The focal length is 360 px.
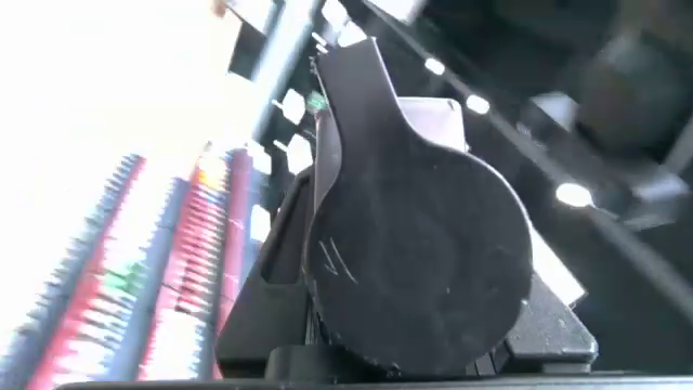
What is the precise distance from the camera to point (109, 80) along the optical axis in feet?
2.88

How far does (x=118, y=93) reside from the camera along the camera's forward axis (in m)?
0.88

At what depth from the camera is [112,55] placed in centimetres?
86.5
